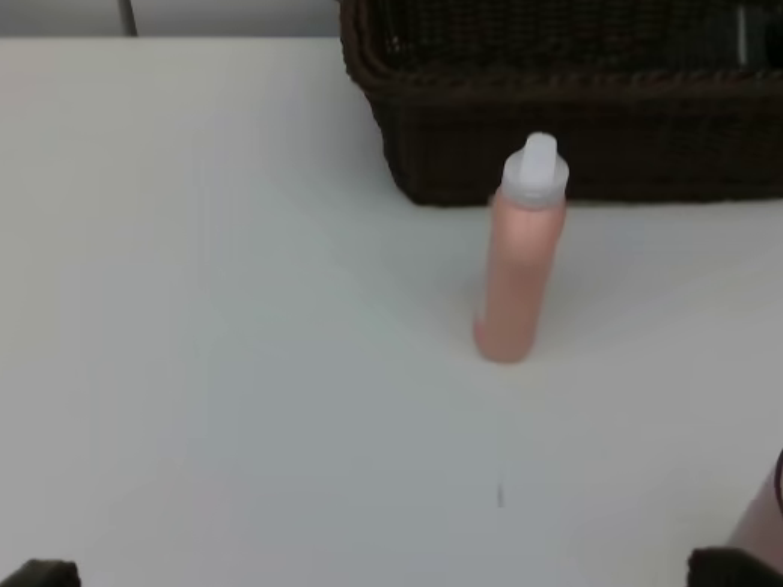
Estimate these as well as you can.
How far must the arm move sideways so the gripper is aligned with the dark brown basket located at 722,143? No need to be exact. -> right by 19 cm
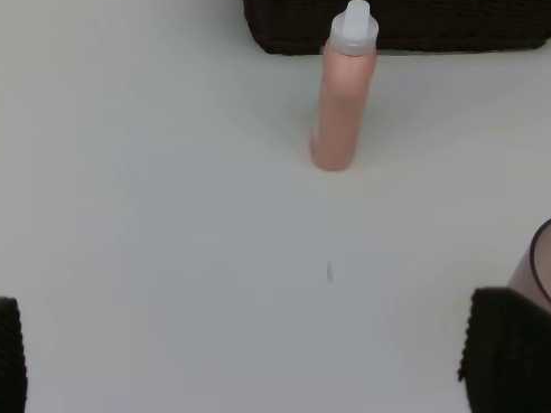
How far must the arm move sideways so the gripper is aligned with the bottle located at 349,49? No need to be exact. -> right by 7 cm
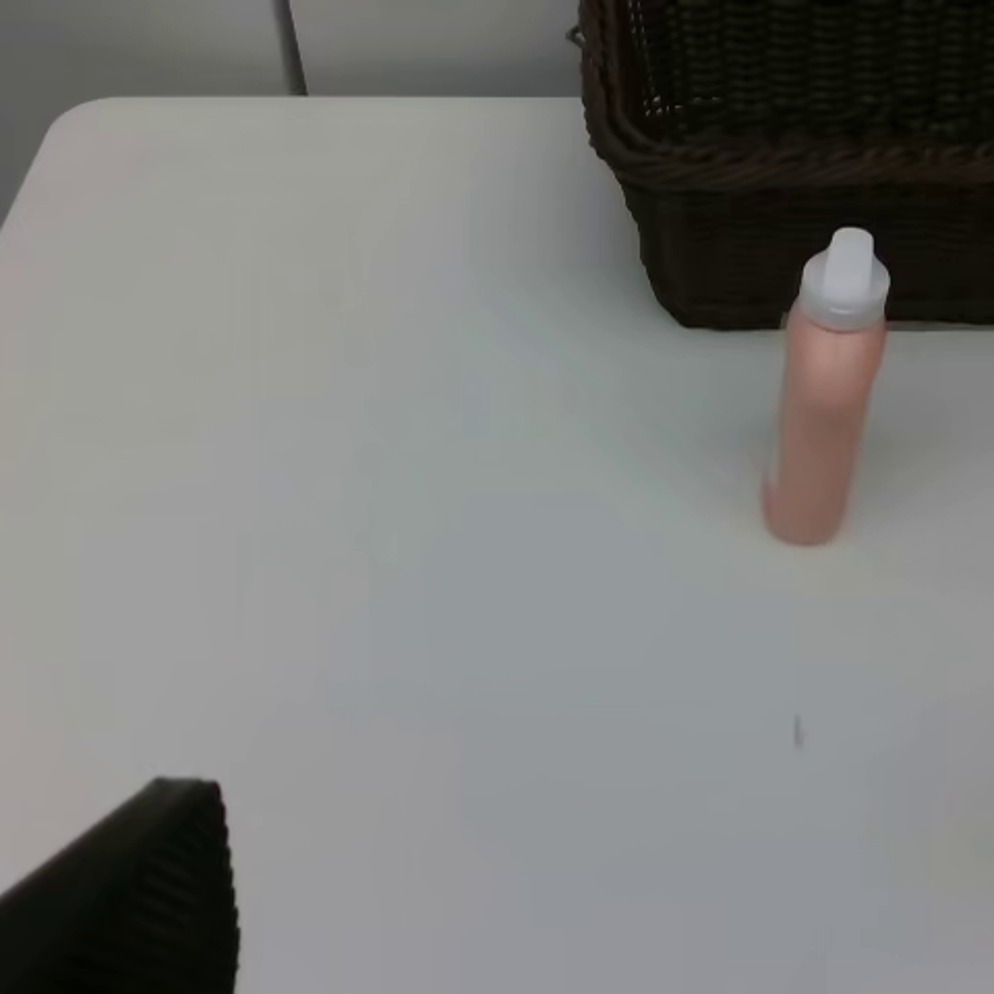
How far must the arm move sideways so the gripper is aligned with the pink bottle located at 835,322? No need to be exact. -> right by 7 cm
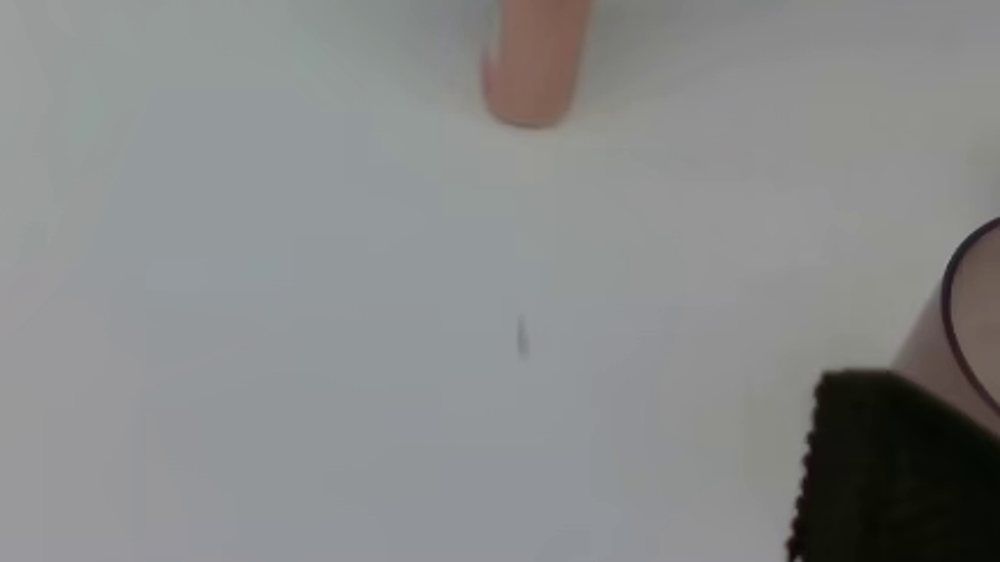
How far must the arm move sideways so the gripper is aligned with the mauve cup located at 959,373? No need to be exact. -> right by 13 cm
